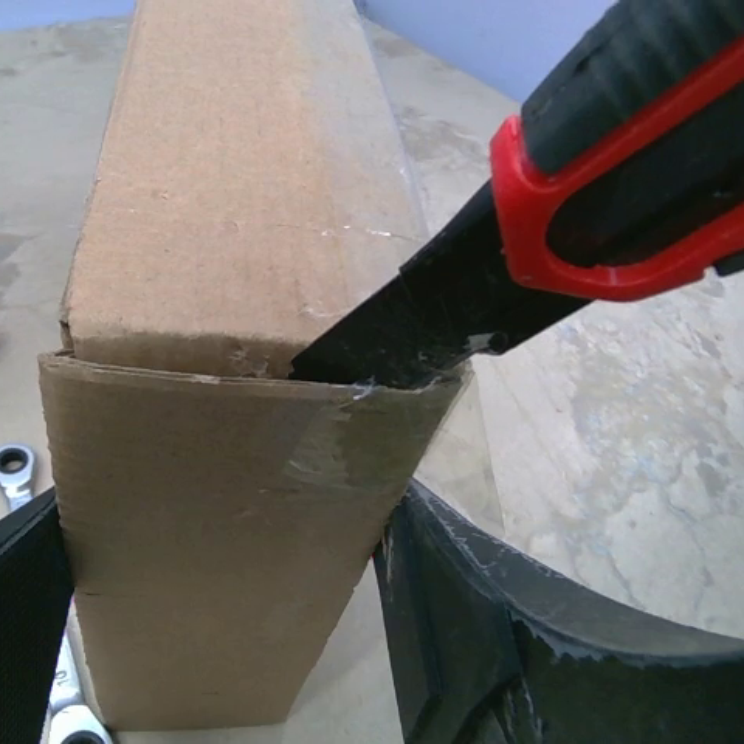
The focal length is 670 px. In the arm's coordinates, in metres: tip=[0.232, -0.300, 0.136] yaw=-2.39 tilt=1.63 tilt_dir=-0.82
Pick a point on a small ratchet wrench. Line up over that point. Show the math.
Small ratchet wrench: at (13, 465)
Going straight down, the gripper lands at: (238, 487)
Offset right in the image ≈ -0.087 m
Offset up in the image ≈ 0.087 m
Image right, in the arm's axes = (cos(yaw), sin(yaw)) = (cos(-2.39), sin(-2.39)) = (-0.731, -0.683)
Image up, in the arm's axes = (-sin(yaw), cos(yaw)) = (0.683, -0.731)
Move = offset right × image right + offset up × image up = -0.087 × (-0.731, -0.683) + 0.087 × (0.683, -0.731) = (0.123, -0.004) m
Target = tip + move = (0.232, -0.300) + (0.123, -0.004) = (0.355, -0.304) m
Length of the move = √(0.123² + (-0.004)²) = 0.123 m
Lined up before the move (within 0.02 m)? 0.123 ≥ 0.02, so no
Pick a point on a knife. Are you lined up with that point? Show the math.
Knife: at (676, 171)
Going straight down, the gripper lands at: (238, 487)
Offset right in the image ≈ 0.034 m
Offset up in the image ≈ -0.029 m (measured in the arm's xy plane; from this camera angle, the point appears above the landing spot)
Image right, in the arm's axes = (cos(yaw), sin(yaw)) = (cos(-2.39), sin(-2.39)) = (-0.731, -0.683)
Image up, in the arm's axes = (-sin(yaw), cos(yaw)) = (0.683, -0.731)
Move = offset right × image right + offset up × image up = 0.034 × (-0.731, -0.683) + (-0.029) × (0.683, -0.731) = (-0.045, -0.002) m
Target = tip + move = (0.232, -0.300) + (-0.045, -0.002) = (0.187, -0.302) m
Length of the move = √((-0.045)² + (-0.002)²) = 0.045 m
Lined up (within 0.02 m)? 0.045 ≥ 0.02, so no
